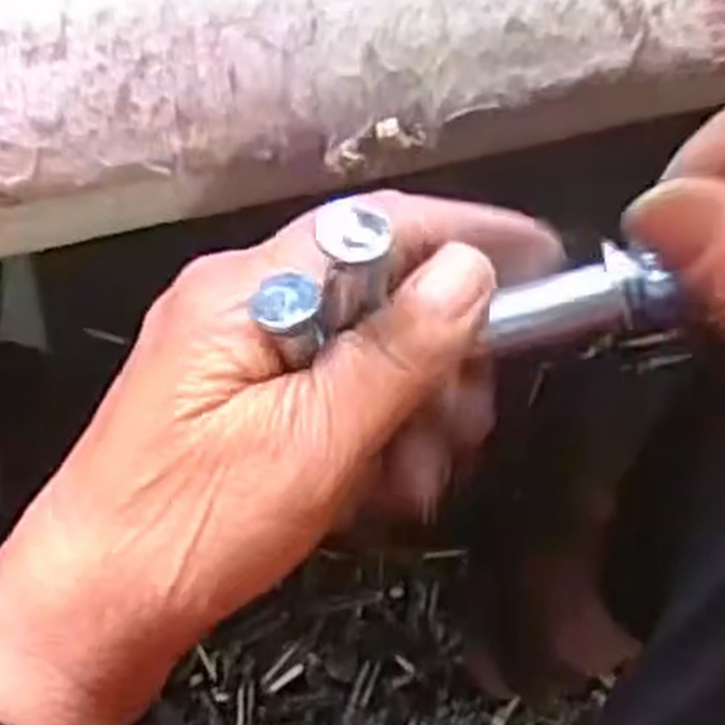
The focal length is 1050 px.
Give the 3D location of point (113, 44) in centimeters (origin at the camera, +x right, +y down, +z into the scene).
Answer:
(-5.6, -7.1, 23.6)

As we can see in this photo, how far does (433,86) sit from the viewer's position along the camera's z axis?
251 mm

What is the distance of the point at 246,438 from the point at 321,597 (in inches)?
18.59

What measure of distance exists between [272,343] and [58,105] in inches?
3.24

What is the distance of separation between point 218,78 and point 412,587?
47.2cm

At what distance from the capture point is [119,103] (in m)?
0.236

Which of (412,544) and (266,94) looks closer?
(266,94)

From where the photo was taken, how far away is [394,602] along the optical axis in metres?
0.656

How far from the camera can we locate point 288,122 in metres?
0.246

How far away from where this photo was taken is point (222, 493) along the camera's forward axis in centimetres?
19.0

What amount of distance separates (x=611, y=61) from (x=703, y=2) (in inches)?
1.07

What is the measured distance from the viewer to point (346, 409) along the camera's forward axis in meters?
0.195

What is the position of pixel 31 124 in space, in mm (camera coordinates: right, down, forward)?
(-75, -53, 234)

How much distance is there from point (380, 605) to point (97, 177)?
0.463 m

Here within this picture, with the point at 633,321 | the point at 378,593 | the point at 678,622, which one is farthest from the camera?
the point at 378,593

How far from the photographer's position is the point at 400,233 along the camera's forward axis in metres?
0.218

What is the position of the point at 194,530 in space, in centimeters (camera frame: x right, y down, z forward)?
(-3.1, 3.1, 19.0)

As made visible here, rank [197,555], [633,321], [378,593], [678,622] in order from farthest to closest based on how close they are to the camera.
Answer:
[378,593], [678,622], [633,321], [197,555]

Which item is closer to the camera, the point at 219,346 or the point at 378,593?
the point at 219,346

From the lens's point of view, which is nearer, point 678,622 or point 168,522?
point 168,522

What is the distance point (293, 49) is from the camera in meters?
0.244

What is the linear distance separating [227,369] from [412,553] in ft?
1.585

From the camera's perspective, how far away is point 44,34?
0.769 ft
